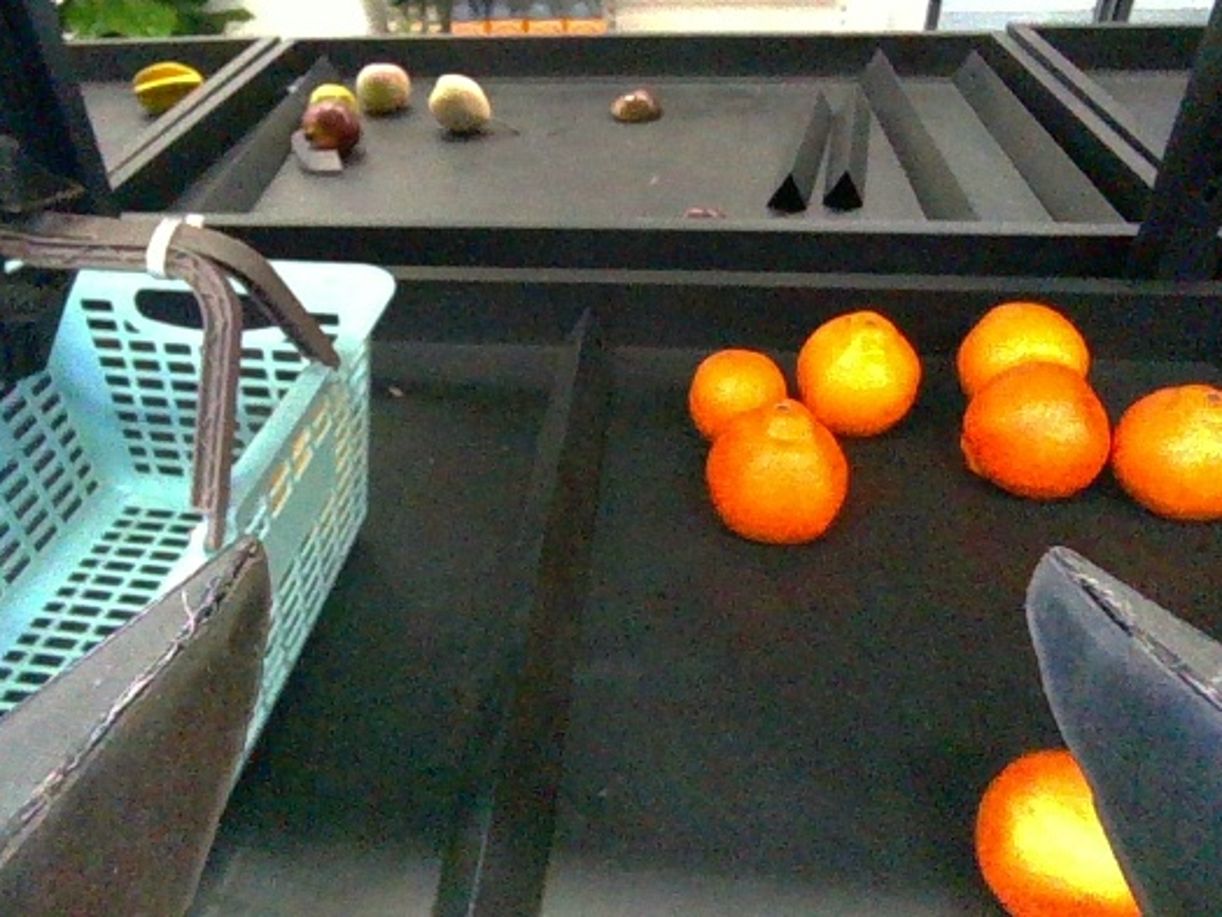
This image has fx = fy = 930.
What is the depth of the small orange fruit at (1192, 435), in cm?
63.6
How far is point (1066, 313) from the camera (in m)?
0.782
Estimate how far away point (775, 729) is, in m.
0.537
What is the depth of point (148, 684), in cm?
7.5
